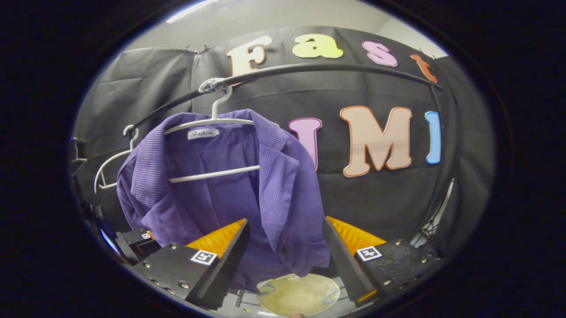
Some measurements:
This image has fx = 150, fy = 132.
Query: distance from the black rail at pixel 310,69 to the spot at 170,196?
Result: It comes to 31.8 centimetres.
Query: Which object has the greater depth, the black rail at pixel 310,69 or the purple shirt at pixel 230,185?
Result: Farther: the purple shirt
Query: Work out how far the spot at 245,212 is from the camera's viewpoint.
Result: It's 28.7 centimetres away.
